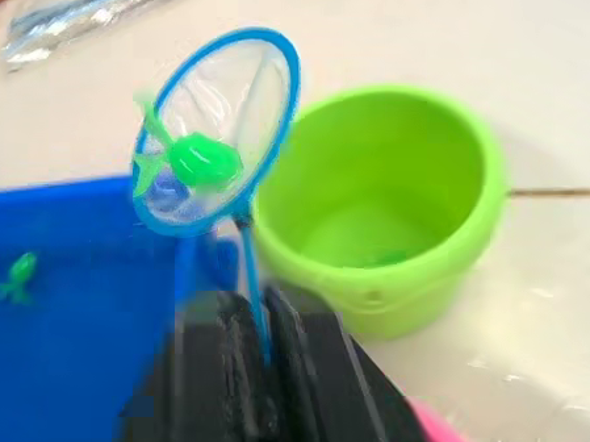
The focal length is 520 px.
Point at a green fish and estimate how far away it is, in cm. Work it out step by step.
Location: (22, 270)
Edge pixels: (11, 300), (17, 259)
Span in the image = sqrt((17 - 11)^2 + (300 - 259)^2) = 41 px
Physical span ≈ 3.1 cm
Distance = focal length * physical span / span in the image = 520 * 3.1 / 41 = 39.3 cm
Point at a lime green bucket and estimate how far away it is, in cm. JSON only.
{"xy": [379, 201], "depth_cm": 29.4}
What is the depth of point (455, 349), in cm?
25.9
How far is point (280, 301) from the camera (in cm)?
7.6
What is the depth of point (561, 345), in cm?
24.4
